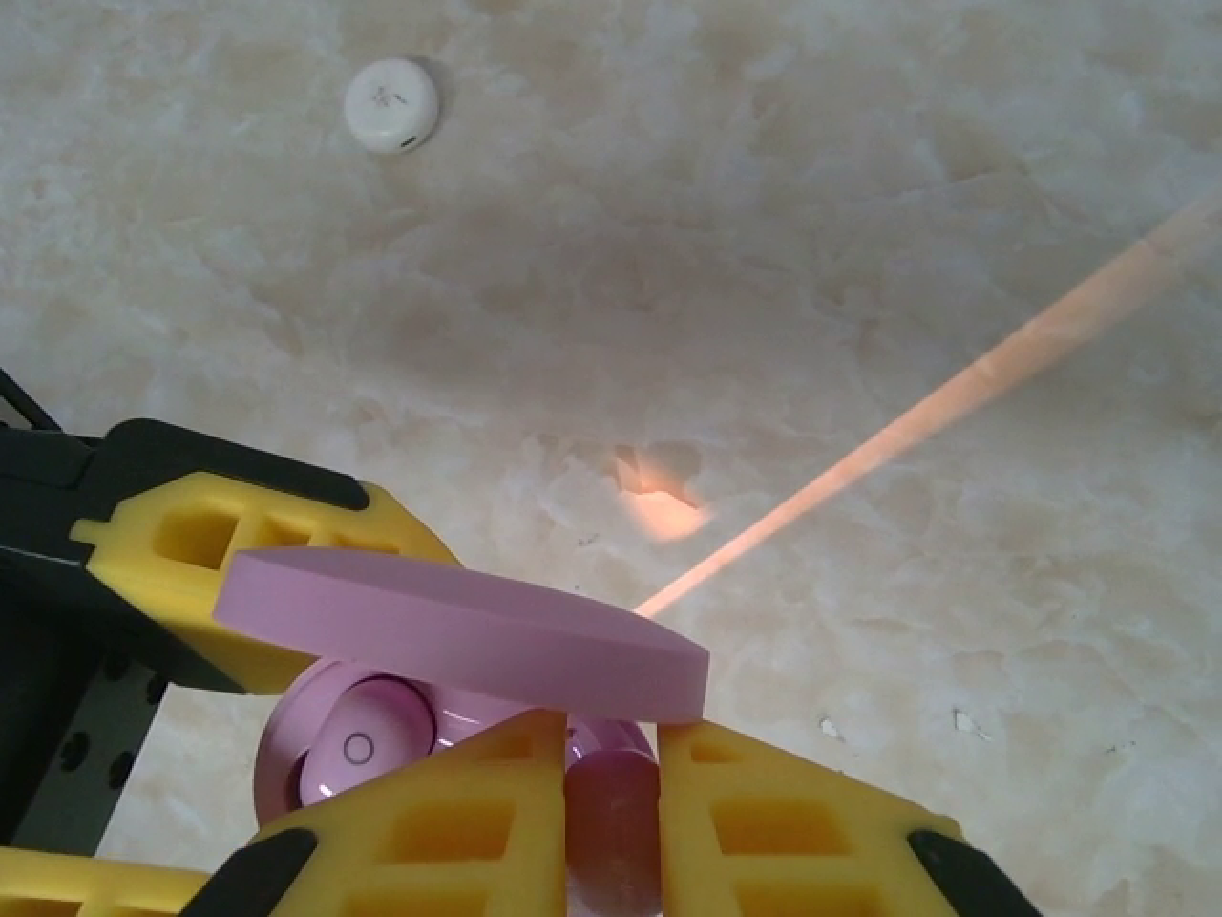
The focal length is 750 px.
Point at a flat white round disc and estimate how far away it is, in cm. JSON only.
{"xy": [392, 104], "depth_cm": 37.5}
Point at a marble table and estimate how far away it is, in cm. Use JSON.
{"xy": [917, 230], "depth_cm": 33.2}
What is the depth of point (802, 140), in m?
0.350
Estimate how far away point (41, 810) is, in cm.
12.2
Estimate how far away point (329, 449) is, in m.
0.369
